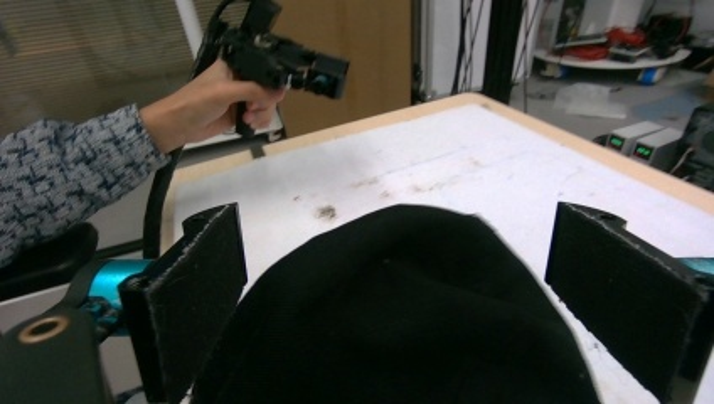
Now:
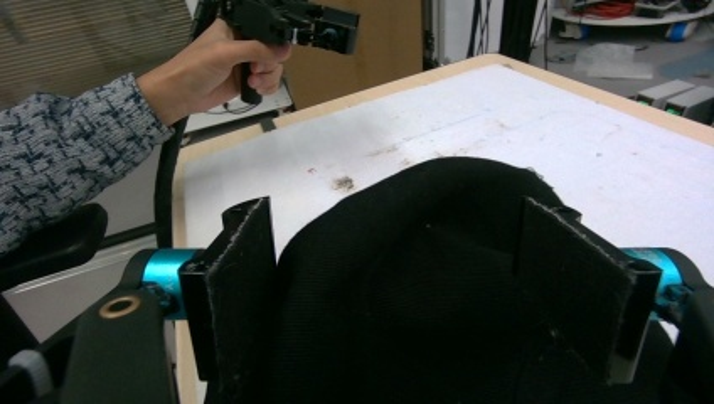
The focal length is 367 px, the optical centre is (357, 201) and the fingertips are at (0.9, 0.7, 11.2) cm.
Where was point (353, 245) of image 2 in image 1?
[321, 275]
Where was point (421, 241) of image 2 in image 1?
[381, 274]
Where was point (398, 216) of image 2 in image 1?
[360, 252]
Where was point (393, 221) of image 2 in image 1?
[355, 256]
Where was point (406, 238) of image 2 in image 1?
[366, 270]
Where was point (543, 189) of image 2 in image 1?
[486, 232]
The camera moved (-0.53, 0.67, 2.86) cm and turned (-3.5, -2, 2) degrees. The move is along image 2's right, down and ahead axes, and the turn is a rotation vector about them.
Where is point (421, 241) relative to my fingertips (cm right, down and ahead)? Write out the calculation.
In image 1: (381, 274)
Lens distortion: small
With the camera's turn undone = (381, 274) rotated by (3.5, 2, -2) degrees = (396, 250)
Shift in x = 396 − 421 = -25 px
Pixels from centre = 396 − 357 = 39 px
Depth = (focal length × move right − pixels from centre × move ahead) ÷ shift = (367 × (-0.53) − 39 × 2.86) ÷ (-25) = (-194.51 − 111.54) ÷ (-25) = -306.05 ÷ (-25) = 12.2 cm
Right of the camera = (x − centre x) × depth ÷ focal length = (421 − 357) × 12.2 ÷ 367 = 2.1 cm
Down from the camera = (y − centre y) × depth ÷ focal length = (241 − 201) × 12.2 ÷ 367 = 1.3 cm
From the fingertips = (right, down, depth) − fingertips = (2.1, 1.3, 12.2) − (0.9, 0.7, 11.2) = (1.2, 0.6, 1.0) cm
Between the fingers? maybe
